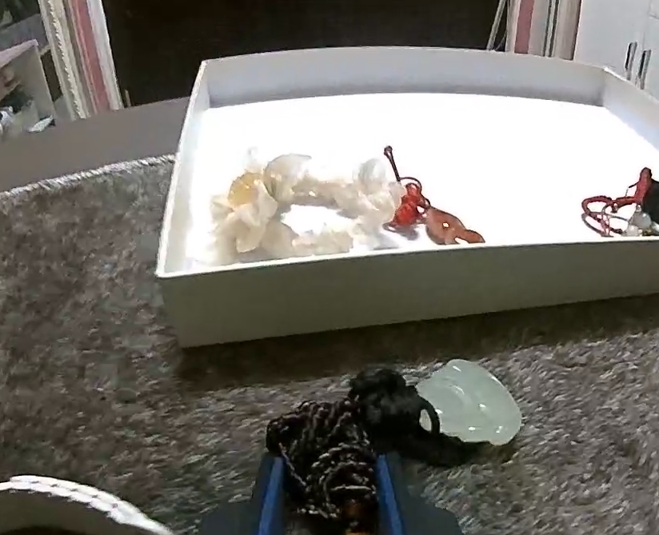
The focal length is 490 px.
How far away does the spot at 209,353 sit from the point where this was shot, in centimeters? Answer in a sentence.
In this image, the depth of the spot at 209,353 is roughly 16.9 cm.
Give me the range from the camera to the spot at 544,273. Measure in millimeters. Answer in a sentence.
The distance from the camera to the spot at 544,273 is 167 mm.
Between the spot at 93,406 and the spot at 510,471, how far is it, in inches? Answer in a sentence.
The spot at 93,406 lies at a distance from the spot at 510,471 of about 5.4 in.
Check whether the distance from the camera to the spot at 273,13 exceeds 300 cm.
nope
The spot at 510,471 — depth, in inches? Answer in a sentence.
The depth of the spot at 510,471 is 5.2 in.
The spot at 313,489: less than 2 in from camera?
nope
